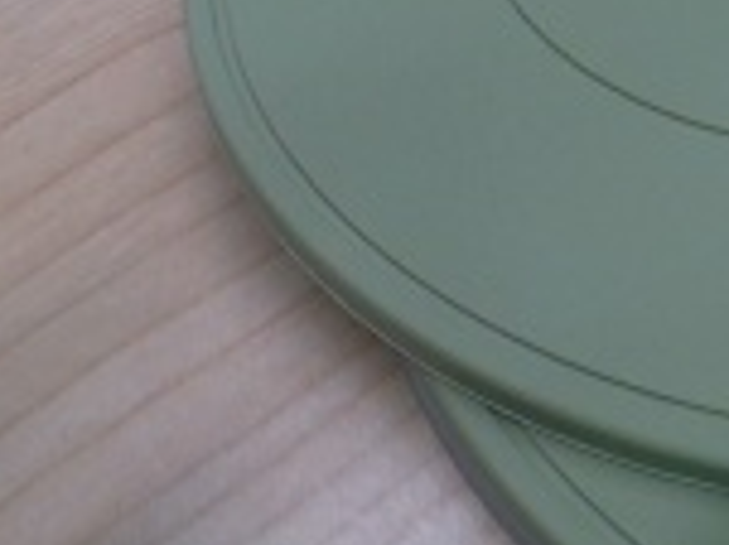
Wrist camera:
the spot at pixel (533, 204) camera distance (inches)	4.1
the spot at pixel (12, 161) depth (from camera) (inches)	5.6
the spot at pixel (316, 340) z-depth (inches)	4.9
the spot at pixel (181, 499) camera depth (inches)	4.5
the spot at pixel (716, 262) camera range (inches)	4.5
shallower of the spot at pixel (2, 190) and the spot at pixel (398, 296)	spot at pixel (398, 296)
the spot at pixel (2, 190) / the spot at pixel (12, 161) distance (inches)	0.2
